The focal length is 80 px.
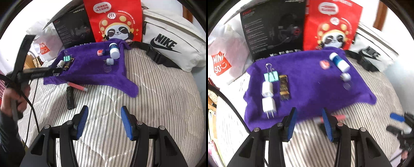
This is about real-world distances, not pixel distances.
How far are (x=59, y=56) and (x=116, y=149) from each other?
0.462 meters

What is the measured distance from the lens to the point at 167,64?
21.8 centimetres

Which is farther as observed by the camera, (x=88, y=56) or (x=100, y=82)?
(x=88, y=56)

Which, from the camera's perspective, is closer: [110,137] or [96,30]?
[110,137]

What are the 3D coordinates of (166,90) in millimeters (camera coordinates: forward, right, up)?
(180, 181, -9)

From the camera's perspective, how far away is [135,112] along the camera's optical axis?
172mm

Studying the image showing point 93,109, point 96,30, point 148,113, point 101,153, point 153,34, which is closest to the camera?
point 101,153

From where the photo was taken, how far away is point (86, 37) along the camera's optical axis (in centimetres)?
34.4

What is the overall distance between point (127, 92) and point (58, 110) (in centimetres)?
21.4

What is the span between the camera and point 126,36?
0.973 ft

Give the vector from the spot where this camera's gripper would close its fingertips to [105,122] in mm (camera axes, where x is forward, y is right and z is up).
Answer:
(44, 2, -47)

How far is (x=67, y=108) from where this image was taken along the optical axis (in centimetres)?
21.3

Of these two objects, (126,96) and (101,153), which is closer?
(101,153)

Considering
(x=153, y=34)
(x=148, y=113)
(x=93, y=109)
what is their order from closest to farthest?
(x=148, y=113) → (x=93, y=109) → (x=153, y=34)

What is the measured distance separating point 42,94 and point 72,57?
0.232m

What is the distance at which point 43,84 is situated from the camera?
0.313m

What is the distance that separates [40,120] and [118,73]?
31.9cm

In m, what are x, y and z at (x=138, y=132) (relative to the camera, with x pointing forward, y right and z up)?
(0.063, 0.034, -0.044)

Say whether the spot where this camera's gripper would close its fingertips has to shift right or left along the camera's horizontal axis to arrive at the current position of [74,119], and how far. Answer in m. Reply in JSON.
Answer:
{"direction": "left", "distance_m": 0.035}

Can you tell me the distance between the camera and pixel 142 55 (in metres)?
0.280

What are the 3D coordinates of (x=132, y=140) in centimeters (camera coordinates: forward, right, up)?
(6.2, 2.8, -5.3)

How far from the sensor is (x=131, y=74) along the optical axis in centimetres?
23.5

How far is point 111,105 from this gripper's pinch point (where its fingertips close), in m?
0.068

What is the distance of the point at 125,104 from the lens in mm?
189

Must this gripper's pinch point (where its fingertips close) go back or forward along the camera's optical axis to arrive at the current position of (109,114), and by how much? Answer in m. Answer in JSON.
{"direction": "forward", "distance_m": 0.054}

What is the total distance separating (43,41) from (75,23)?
202mm

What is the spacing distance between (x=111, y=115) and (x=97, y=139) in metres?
0.066
